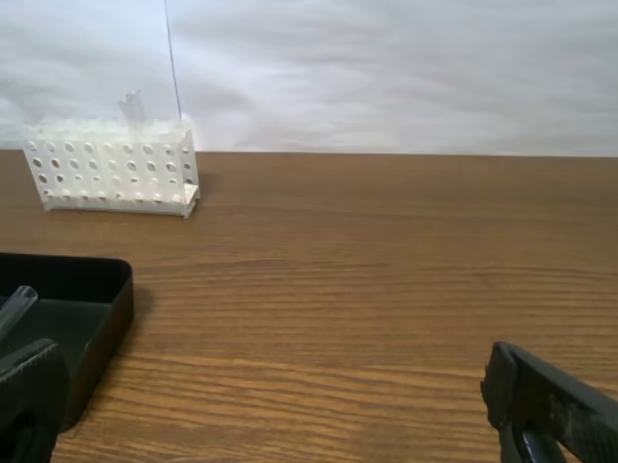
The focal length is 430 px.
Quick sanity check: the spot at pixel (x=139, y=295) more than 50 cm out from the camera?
no
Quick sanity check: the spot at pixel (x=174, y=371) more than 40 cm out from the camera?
no
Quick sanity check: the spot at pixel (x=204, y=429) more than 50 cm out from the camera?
no
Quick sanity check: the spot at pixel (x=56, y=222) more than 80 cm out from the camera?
no
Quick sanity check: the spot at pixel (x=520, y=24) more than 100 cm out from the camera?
no
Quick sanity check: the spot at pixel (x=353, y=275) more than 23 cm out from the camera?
yes
